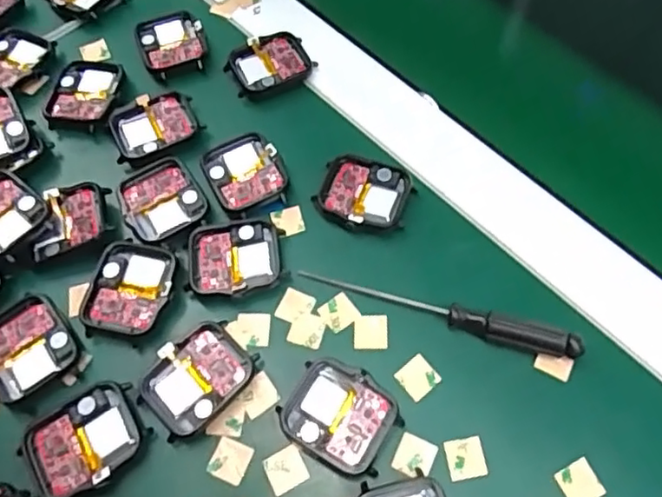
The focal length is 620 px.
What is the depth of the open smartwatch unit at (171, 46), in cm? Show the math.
Opposite edges: (141, 55), (205, 36)
Real span parallel to the image plane ≈ 4.0 cm
Apparent span = sqrt((205 - 141)^2 + (55 - 36)^2) = 67 px
Depth = focal length * real span / apparent span = 620 * 4.0 / 67 = 37.0 cm
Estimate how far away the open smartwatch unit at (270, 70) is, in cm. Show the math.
Opposite edges: (238, 95), (307, 54)
Real span parallel to the image plane ≈ 4.7 cm
Apparent span = sqrt((307 - 238)^2 + (95 - 54)^2) = 80 px
Depth = focal length * real span / apparent span = 620 * 4.7 / 80 = 36.4 cm
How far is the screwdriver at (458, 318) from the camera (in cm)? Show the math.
Opposite edges: (301, 276), (584, 347)
Real span parallel to the image plane ≈ 13.5 cm
Apparent span = sqrt((584 - 301)^2 + (347 - 276)^2) = 292 px
Depth = focal length * real span / apparent span = 620 * 13.5 / 292 = 28.7 cm
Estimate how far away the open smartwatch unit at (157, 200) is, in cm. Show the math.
Opposite edges: (123, 220), (197, 182)
Real span parallel to the image plane ≈ 4.2 cm
Apparent span = sqrt((197 - 123)^2 + (220 - 182)^2) = 83 px
Depth = focal length * real span / apparent span = 620 * 4.2 / 83 = 31.4 cm
